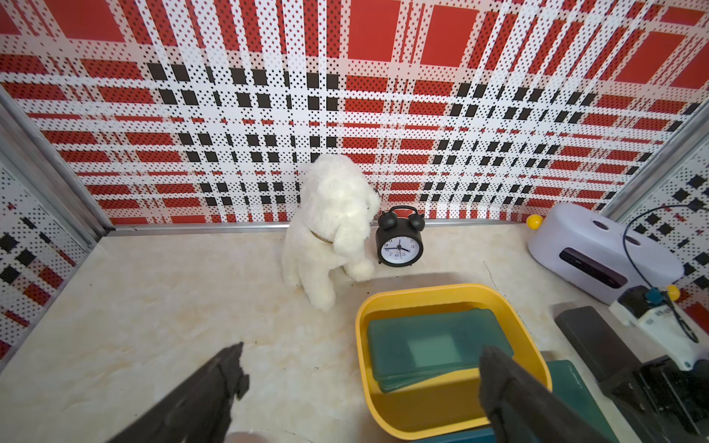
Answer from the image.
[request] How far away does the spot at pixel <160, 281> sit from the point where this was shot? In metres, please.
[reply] approx. 0.424 metres
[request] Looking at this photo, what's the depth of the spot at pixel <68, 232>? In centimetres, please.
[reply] approx. 45.8 centimetres
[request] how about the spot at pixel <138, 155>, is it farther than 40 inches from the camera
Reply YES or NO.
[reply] NO
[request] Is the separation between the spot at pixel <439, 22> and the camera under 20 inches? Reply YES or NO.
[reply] YES
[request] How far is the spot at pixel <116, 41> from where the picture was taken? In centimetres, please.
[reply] approx. 32.7 centimetres
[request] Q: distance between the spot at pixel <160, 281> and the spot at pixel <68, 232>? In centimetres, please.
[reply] approx. 21.3 centimetres
